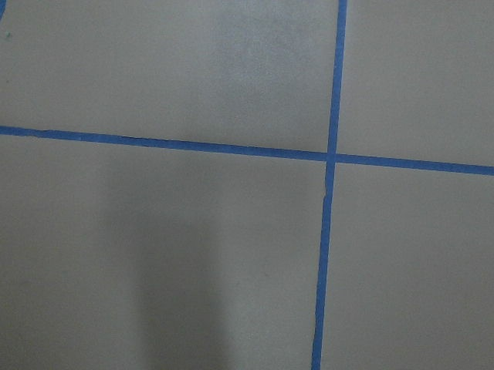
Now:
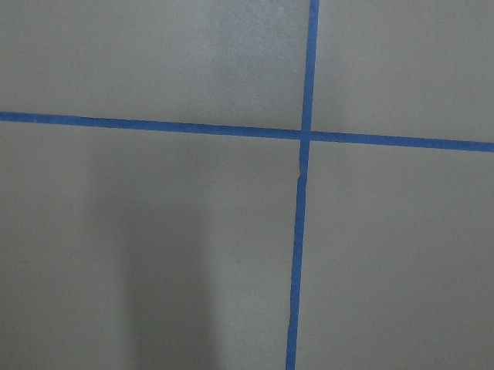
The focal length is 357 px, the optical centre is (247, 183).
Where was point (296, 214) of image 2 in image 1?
[322, 232]
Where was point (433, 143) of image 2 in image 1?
[452, 167]
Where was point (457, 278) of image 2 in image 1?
[475, 296]
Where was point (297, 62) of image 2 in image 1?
[324, 89]
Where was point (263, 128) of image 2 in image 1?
[291, 150]
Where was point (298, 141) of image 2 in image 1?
[323, 163]
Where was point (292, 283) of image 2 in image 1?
[317, 297]
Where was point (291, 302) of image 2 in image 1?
[316, 316]
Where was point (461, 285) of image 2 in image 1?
[479, 303]
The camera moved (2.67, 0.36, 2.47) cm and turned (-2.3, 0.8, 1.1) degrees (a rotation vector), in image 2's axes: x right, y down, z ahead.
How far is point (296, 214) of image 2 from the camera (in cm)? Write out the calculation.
In image 1: (322, 232)
Lens distortion: small
Without the rotation = (322, 232) rotated by (2.3, -0.8, -1.1) degrees = (317, 216)
Disparity in x = 317 - 296 = 21 px
Pixels from centre = 317 - 247 = 70 px
Depth = (focal length × move right - pixels from centre × move ahead) / disparity = (357 × 2.67 - 70 × 2.47) / 21 = (953.19 - 172.9) / 21 = 780.29 / 21 = 37.2 cm
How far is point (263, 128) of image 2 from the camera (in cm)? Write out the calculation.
In image 1: (291, 150)
Lens distortion: small
Without the rotation = (291, 150) rotated by (2.3, -0.8, -1.1) degrees = (285, 135)
Disparity in x = 285 - 263 = 22 px
Pixels from centre = 285 - 247 = 38 px
Depth = (focal length × move right - pixels from centre × move ahead) / disparity = (357 × 2.67 - 38 × 2.47) / 22 = (953.19 - 93.86) / 22 = 859.33 / 22 = 39.1 cm
